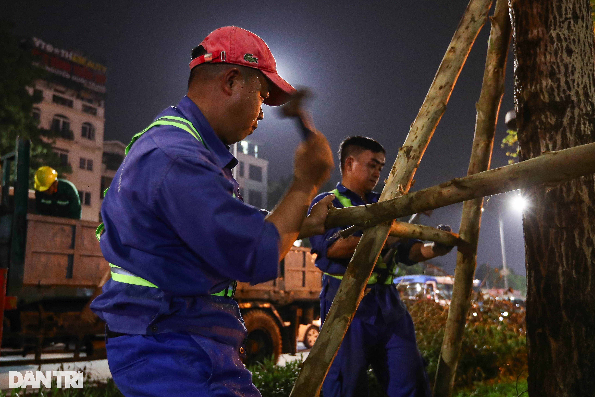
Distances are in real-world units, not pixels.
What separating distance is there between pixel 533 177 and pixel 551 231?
124cm

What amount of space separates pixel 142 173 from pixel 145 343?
537 millimetres

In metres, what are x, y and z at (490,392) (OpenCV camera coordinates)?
(2.22, 2.23, 5.79)

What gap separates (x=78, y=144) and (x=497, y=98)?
42.1 meters

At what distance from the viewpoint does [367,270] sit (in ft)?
8.87

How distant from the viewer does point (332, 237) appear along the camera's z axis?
3.37 meters

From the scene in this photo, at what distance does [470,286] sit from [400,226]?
1249 mm

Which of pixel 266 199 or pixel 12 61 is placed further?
pixel 266 199

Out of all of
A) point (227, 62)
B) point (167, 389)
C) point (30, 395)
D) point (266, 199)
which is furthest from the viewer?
point (266, 199)

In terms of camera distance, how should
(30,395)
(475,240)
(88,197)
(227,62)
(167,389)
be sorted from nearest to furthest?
(167,389), (227,62), (475,240), (30,395), (88,197)

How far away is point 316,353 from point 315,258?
8.36 meters

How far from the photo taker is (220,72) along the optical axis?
1.86 meters

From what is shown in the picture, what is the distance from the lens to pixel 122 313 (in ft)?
5.40

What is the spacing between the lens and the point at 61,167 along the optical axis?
81.5 ft

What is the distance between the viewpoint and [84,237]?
7.45 m

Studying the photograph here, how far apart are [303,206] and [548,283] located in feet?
6.60

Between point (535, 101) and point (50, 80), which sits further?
point (50, 80)

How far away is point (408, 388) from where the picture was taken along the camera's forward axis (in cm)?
355

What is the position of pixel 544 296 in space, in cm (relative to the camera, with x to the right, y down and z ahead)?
(146, 58, 297)

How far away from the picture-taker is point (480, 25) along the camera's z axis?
333cm

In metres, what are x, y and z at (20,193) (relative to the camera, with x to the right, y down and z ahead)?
(-3.77, -0.06, 6.84)

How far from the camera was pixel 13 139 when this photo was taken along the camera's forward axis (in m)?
19.3

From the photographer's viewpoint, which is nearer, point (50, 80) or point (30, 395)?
point (30, 395)
